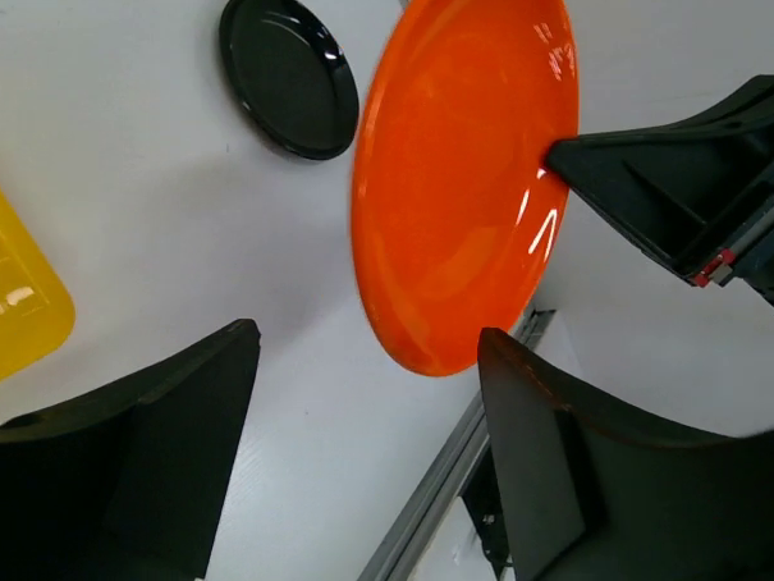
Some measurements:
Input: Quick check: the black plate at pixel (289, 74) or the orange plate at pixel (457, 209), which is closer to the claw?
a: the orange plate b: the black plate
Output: a
